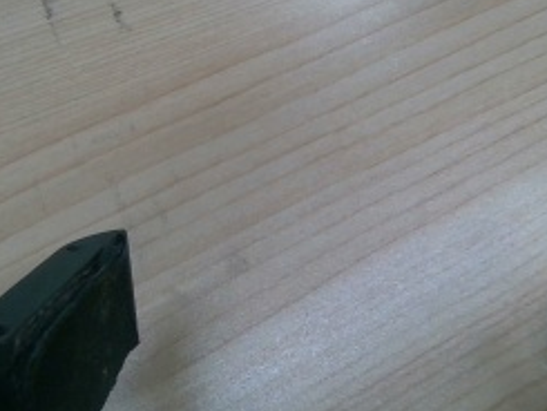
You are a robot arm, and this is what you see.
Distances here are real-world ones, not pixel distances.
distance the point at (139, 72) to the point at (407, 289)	10 centimetres
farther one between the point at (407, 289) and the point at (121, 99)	the point at (121, 99)
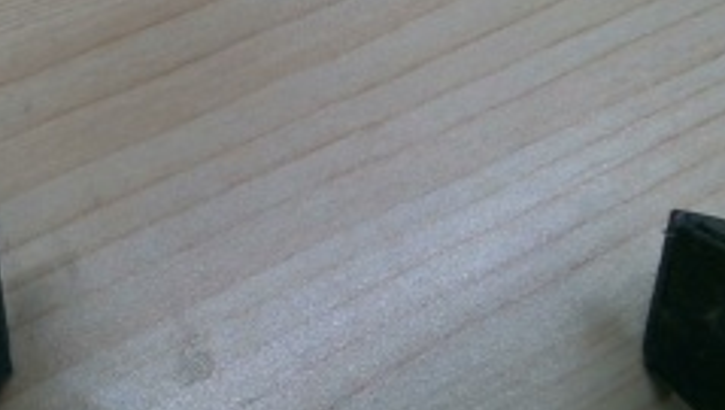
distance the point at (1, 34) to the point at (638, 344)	12 centimetres
